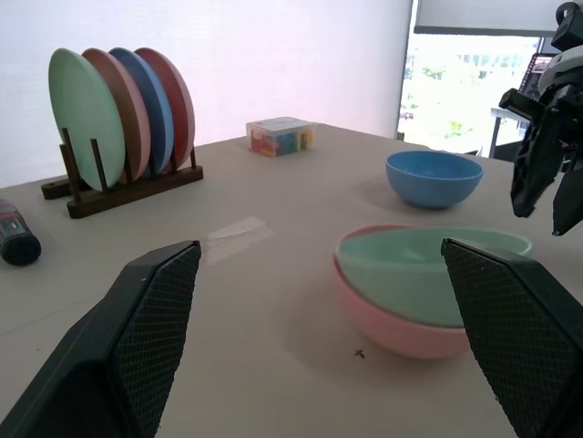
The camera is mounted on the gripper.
- Depth to the pink bowl at <388, 325>, please. Answer in cm. Tell me briefly.
- 23.8 cm.
- How far from the camera would you say pixel <66, 126> is (cm)? Answer in a sentence.
- I'd estimate 53.8 cm.
- Quick one: depth of pixel <156, 290> (cm)? Tell me briefly.
- Looks like 7.2 cm.
- How far does pixel <102, 99> lie from the point of view of this shot (cm)? Answer in a sentence.
- It's 47.6 cm away.
- Need the closer of pixel <352, 216> and pixel <372, 369> to the camera. Tell me briefly.
- Should be pixel <372, 369>.
- How far into the scene is pixel <113, 182>, counting from the camera (cm)? Answer in a sentence.
- Its depth is about 52.6 cm.
- camera to pixel <92, 134> distance pls
Answer in cm. Tell me briefly.
- About 51.1 cm.
- Based on this photo, what's the distance between the pink bowl at <388, 325> and pixel <92, 134> (cm)? Tell me briefly.
- About 48.3 cm apart.
